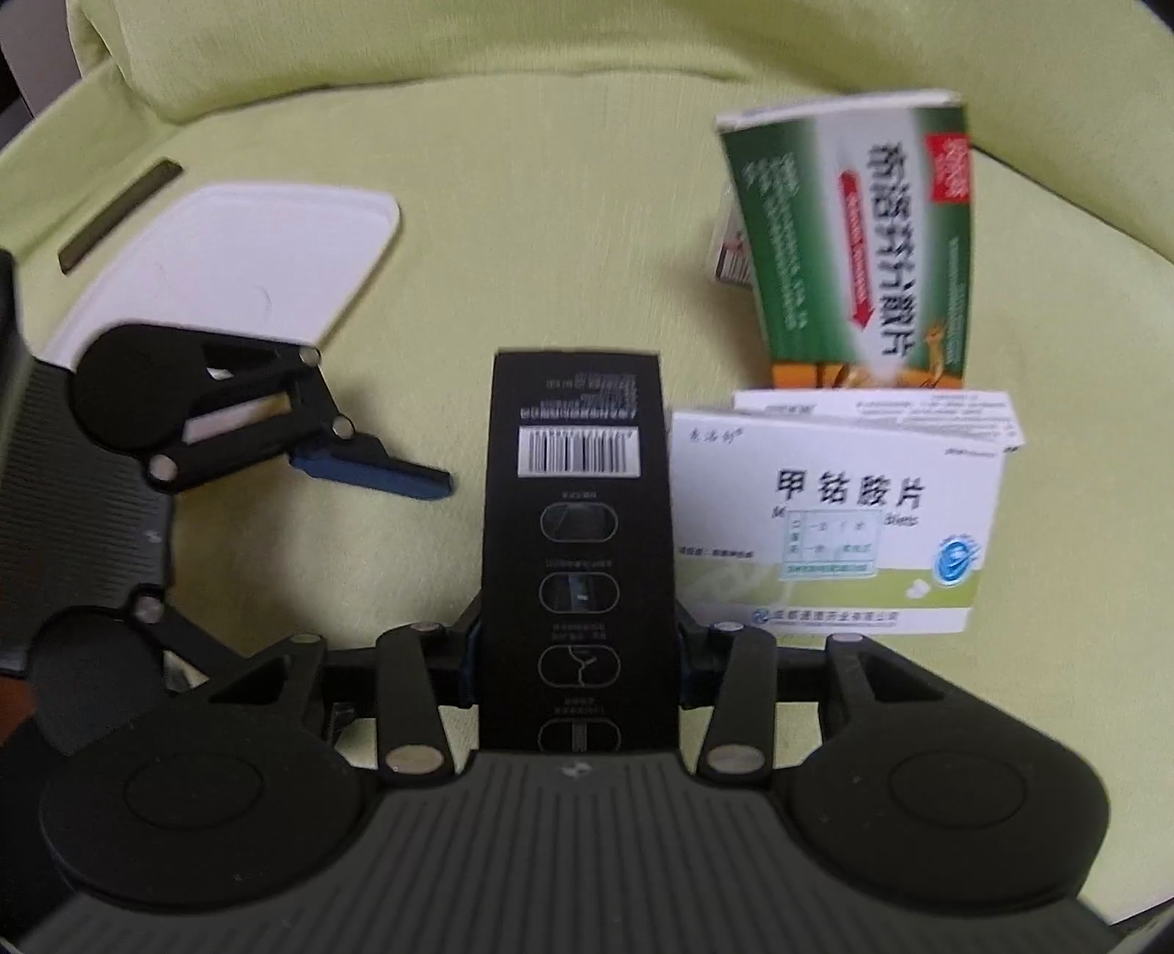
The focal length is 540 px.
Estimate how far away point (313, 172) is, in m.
0.325
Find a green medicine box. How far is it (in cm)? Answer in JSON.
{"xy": [859, 250], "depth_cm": 15.4}
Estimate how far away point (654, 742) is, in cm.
9.3
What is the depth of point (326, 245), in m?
0.269
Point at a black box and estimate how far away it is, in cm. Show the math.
Position in the image: (578, 544)
Opposite edges: (483, 551), (672, 551)
Size in the image = 672 - 483 = 189 px
True size ≈ 3.8 cm
Distance = focal length * true size / size in the image = 540 * 3.8 / 189 = 10.9 cm
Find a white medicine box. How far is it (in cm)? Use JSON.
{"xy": [837, 522], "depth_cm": 15.3}
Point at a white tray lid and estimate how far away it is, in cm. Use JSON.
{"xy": [243, 257], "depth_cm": 27.5}
